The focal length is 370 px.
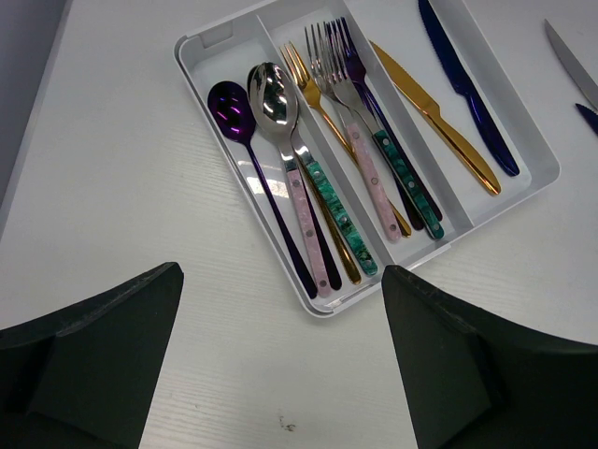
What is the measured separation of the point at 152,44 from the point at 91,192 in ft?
0.506

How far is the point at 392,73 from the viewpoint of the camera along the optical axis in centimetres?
35.9

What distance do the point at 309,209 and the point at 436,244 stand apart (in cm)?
12.4

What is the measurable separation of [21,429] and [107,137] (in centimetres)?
32.1

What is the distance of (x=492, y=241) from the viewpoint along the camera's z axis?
352 mm

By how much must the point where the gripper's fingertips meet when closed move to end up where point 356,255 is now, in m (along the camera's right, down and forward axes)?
(0.060, 0.006, 0.177)

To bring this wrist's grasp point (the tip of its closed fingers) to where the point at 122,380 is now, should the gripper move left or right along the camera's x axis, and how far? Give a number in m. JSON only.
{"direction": "left", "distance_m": 0.043}

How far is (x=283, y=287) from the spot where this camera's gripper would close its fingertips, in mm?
186

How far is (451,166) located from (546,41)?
0.179 meters

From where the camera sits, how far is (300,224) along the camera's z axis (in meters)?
0.327

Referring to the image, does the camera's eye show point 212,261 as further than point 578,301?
No

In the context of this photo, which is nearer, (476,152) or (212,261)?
(212,261)

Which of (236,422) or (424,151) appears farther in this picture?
(424,151)

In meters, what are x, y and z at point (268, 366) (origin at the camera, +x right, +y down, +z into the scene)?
(-0.024, 0.120, 0.323)

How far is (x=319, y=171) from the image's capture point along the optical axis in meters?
0.328

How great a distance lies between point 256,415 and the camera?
0.317 meters

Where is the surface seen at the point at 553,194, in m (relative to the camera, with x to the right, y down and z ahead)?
(0.259, -0.036, 0.363)

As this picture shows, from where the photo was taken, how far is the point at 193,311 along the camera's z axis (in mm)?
324

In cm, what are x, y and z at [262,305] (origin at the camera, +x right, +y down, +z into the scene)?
(-3.0, 6.8, 32.9)

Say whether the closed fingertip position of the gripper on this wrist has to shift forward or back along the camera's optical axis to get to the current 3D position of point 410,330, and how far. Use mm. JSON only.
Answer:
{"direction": "back", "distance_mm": 34}

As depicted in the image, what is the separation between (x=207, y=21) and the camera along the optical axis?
0.357m

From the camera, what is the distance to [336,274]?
32.8 centimetres

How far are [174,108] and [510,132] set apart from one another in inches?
12.97

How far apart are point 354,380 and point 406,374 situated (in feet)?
0.740

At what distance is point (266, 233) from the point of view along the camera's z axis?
308mm
